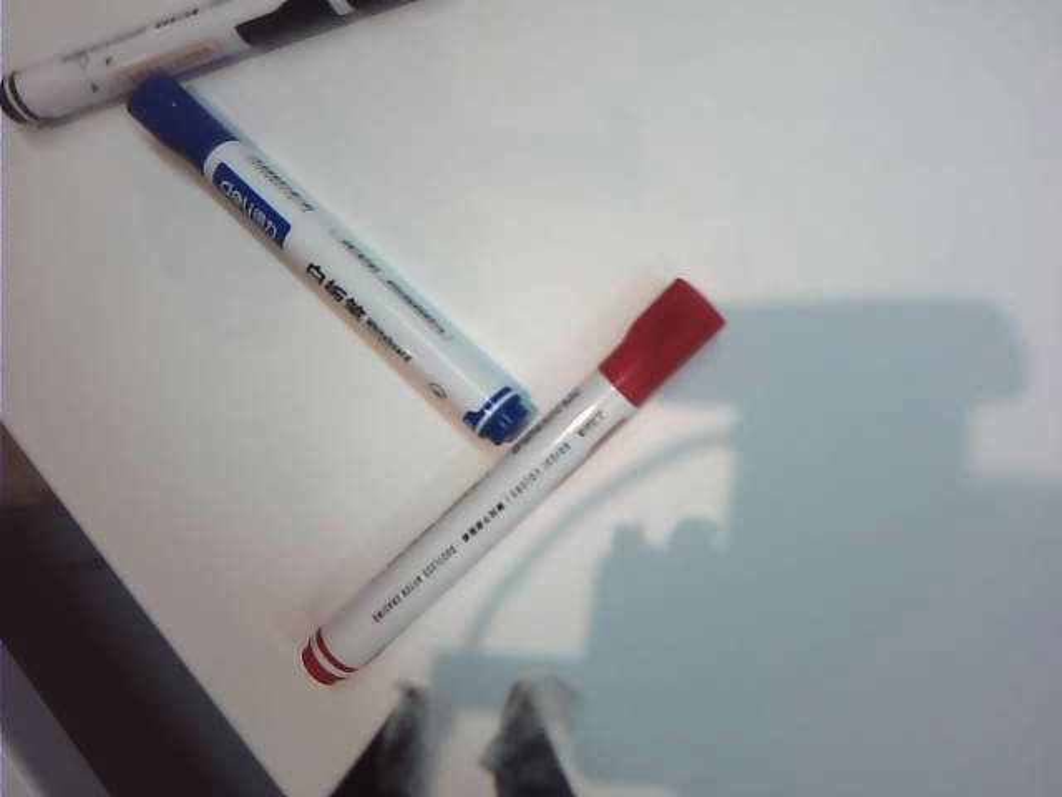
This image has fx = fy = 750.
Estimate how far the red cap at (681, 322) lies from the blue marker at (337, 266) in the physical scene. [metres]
roughly 0.093 m
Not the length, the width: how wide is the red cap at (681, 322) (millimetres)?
Just about 16 mm.
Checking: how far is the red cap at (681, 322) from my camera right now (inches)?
Close to 7.3 in.
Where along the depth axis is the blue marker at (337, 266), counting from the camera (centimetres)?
Approximately 20.4 cm.
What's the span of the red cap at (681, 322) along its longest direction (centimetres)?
Approximately 3.1 cm.
